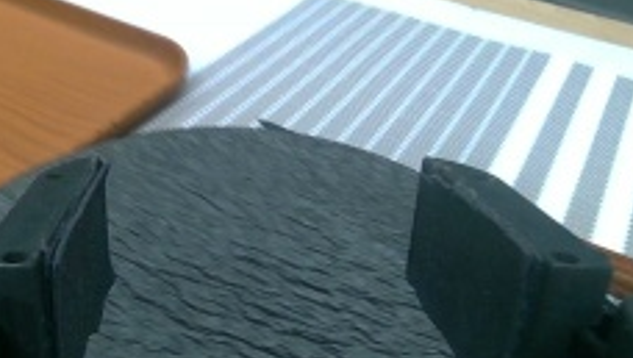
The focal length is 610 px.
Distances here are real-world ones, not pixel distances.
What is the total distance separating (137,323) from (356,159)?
0.343ft

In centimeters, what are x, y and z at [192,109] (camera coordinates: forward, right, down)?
(28.9, -6.0, -3.4)

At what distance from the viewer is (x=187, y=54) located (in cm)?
33.0

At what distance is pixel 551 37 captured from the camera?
1.289 ft

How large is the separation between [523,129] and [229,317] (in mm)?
187

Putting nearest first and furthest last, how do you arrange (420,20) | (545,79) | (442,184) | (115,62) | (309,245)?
(442,184) < (309,245) < (115,62) < (545,79) < (420,20)

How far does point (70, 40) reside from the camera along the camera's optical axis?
12.58 inches

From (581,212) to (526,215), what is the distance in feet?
0.632

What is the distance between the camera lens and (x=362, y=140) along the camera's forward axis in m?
0.286

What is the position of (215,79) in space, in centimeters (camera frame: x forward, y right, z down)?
(31.2, -5.3, -5.2)

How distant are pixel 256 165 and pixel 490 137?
12.4 cm

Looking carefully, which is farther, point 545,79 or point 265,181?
point 545,79

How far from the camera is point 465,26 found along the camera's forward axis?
39.4 centimetres

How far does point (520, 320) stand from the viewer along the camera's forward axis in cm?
8.1

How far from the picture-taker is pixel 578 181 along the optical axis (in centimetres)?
28.2

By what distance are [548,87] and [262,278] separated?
8.48 inches

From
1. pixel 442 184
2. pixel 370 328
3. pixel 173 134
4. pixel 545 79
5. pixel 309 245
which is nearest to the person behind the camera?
pixel 442 184

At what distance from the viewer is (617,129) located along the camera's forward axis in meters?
0.319

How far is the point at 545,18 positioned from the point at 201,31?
249 mm

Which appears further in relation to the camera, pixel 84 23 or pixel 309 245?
pixel 84 23

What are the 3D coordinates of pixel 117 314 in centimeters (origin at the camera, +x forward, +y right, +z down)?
(18.0, -6.2, 4.3)

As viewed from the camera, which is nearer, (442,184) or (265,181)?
(442,184)

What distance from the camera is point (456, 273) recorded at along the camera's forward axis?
0.316ft
